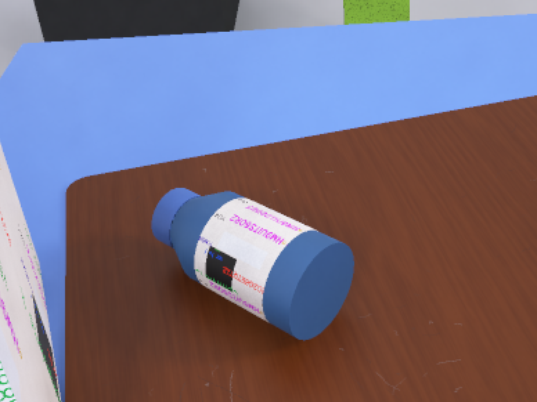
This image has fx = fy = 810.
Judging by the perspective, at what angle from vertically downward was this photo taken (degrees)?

Around 53 deg

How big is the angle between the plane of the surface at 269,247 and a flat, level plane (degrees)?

Around 23 deg

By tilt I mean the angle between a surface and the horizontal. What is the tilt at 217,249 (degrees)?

Around 50 deg

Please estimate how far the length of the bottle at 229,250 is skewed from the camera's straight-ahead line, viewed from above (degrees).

Around 46 deg

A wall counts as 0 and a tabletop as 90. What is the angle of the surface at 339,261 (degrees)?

Around 0 deg

